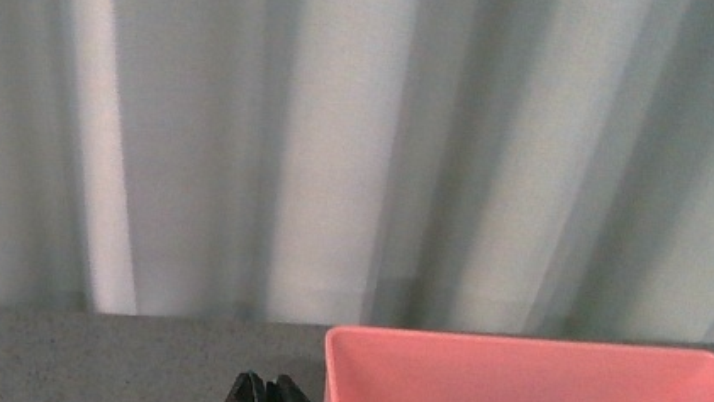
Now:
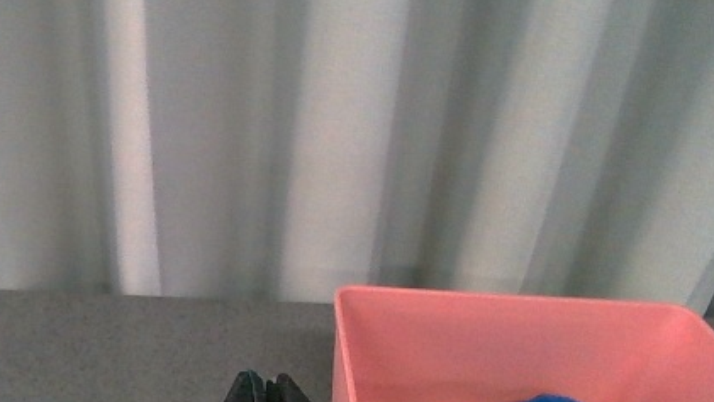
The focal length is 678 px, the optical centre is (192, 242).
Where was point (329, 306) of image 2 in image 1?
[320, 333]
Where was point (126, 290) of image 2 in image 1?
[99, 308]
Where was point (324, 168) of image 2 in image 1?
[317, 182]
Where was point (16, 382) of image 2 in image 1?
out of view
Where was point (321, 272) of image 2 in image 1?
[312, 291]
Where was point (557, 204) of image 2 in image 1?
[573, 225]
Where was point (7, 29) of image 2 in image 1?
out of view
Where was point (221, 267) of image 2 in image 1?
[202, 283]
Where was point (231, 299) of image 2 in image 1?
[213, 319]
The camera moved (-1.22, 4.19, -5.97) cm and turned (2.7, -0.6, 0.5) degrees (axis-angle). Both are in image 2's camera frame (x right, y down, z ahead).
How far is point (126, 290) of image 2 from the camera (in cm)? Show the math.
Match in image 1: (99, 308)
Lens distortion: small
Corrected for the turn = (99, 308) rotated by (-2.7, 0.6, -0.5) degrees = (106, 341)
Parallax in y = 341 - 290 = 51 px
Pixels from centre = 341 - 242 = 99 px
Depth = (focal length · move down - pixels from centre · move ahead) / parallax = (678 · 4.19 - 99 · (-5.97)) / 51 = (2840.82 - (-591.03)) / 51 = 3431.85 / 51 = 67.3 cm
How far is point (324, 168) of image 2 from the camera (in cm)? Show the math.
Match in image 1: (317, 182)
Lens distortion: small
Corrected for the turn = (317, 182) rotated by (-2.7, 0.6, -0.5) degrees = (324, 213)
Parallax in y = 213 - 168 = 45 px
Pixels from centre = 213 - 242 = -29 px
Depth = (focal length · move down - pixels from centre · move ahead) / parallax = (678 · 4.19 - (-29) · (-5.97)) / 45 = (2840.82 - 173.13) / 45 = 2667.69 / 45 = 59.3 cm
